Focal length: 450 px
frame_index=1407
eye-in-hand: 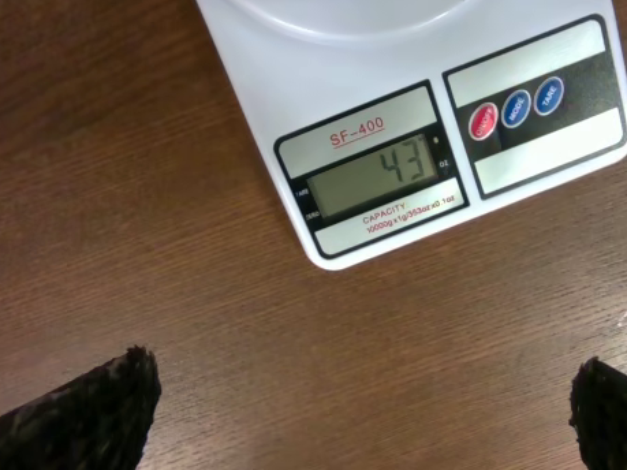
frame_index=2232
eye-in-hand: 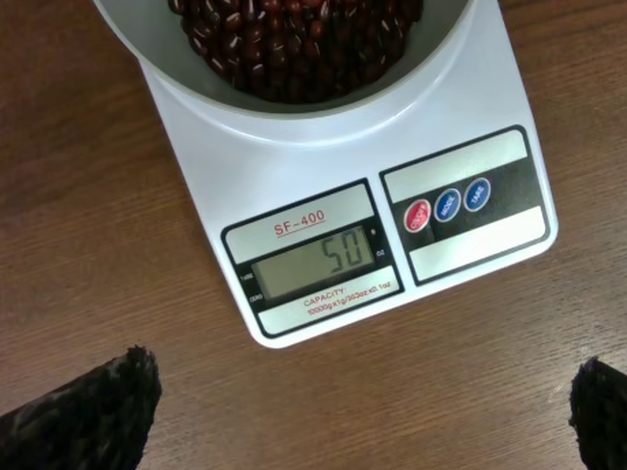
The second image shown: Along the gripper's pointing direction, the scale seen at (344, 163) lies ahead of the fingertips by 0.11 m.
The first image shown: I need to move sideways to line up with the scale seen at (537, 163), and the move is 0.07 m right.
